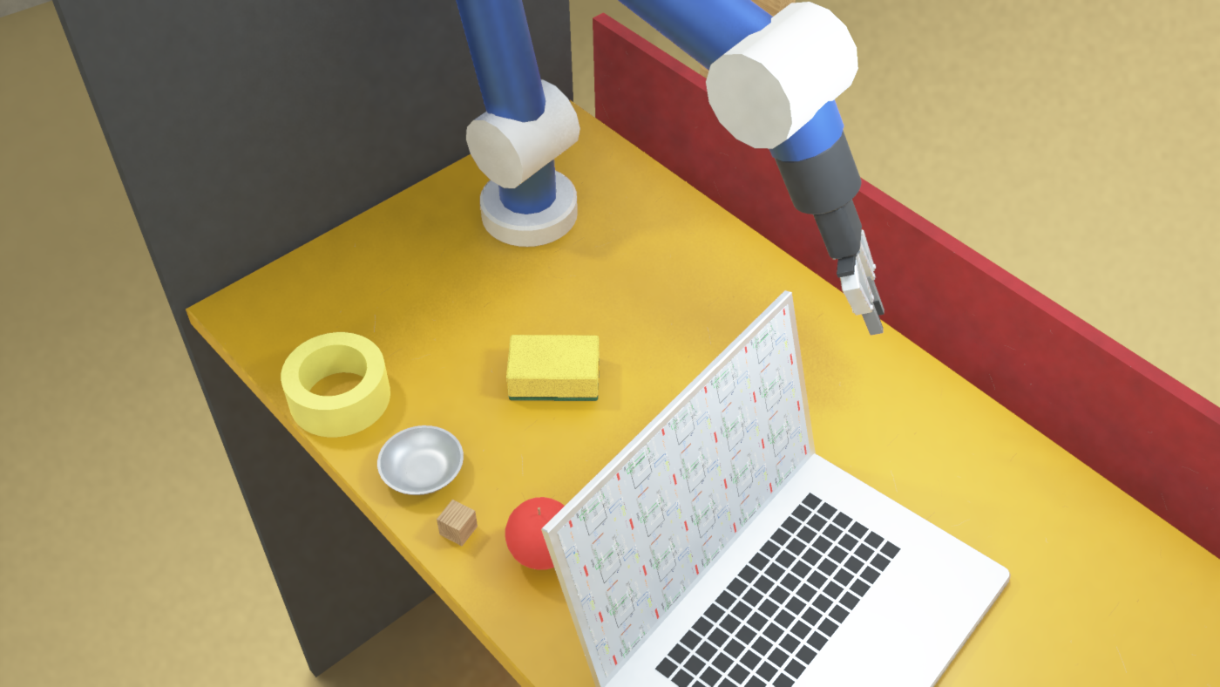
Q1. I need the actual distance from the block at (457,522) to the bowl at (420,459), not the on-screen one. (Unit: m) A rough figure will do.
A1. 0.1 metres

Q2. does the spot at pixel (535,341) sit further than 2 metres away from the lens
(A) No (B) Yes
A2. (A)

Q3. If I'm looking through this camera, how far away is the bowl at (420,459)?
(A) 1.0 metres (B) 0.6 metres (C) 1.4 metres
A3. (C)

